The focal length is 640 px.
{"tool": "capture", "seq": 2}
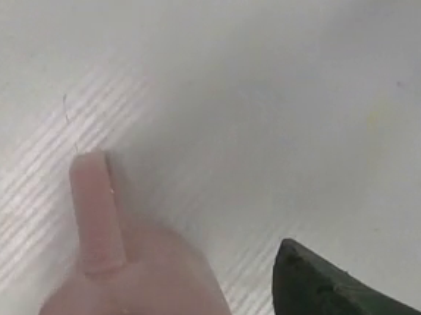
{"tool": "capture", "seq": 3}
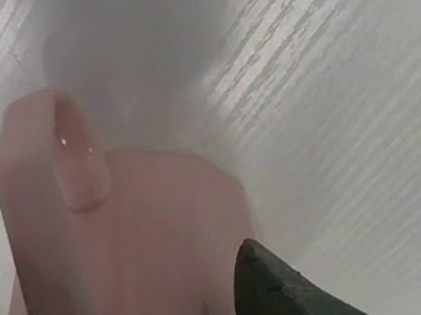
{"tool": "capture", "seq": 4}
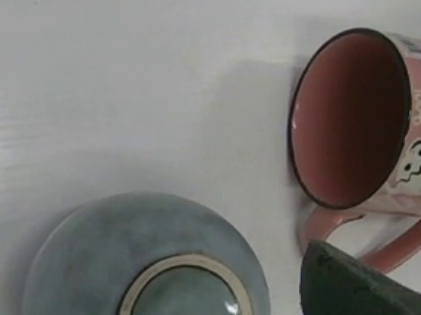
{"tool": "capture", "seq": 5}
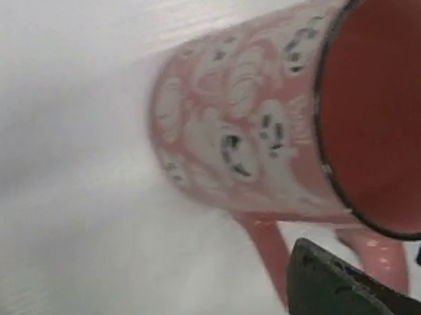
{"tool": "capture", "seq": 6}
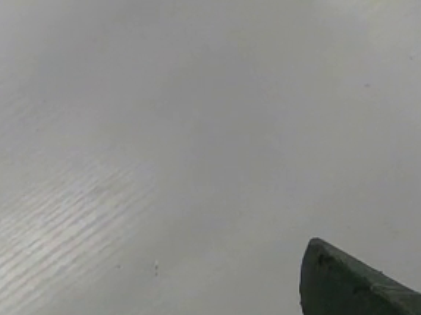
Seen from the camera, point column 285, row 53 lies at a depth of 35.7 centimeters.
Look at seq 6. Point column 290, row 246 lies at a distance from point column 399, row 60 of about 12.2 centimeters.
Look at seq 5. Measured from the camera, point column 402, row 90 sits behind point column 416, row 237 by 4.0 centimeters.
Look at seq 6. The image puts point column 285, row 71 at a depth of 35.5 centimeters.
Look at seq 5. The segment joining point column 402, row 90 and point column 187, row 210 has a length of 11.2 centimeters.
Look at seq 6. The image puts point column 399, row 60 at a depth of 36.8 centimeters.
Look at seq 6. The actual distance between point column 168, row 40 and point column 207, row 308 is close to 14.4 centimeters.
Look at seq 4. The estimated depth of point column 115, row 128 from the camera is 30.6 centimeters.
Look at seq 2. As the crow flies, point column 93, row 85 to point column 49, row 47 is 2.7 centimeters.
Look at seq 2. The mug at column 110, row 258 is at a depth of 21.8 centimeters.
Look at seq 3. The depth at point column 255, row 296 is 11.8 centimeters.
